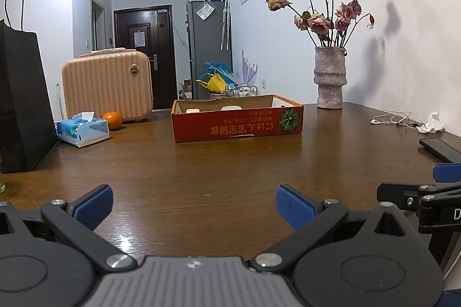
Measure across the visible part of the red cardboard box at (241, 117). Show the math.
Real span ≈ 32.5 cm
Endpoints: (172, 121), (303, 114)
Span in the image = √((303 − 172)² + (121 − 114)²) = 131 px
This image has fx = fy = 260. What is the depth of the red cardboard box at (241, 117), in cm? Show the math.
Depth = focal length × real span ÷ span in the image = 260 × 32.5 ÷ 131 = 64.5 cm
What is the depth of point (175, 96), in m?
5.238
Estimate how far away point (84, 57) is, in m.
0.812
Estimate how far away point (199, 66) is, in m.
3.413
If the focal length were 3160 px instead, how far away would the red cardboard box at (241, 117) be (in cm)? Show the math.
Depth = focal length × real span ÷ span in the image = 3160 × 32.5 ÷ 131 = 784.0 cm
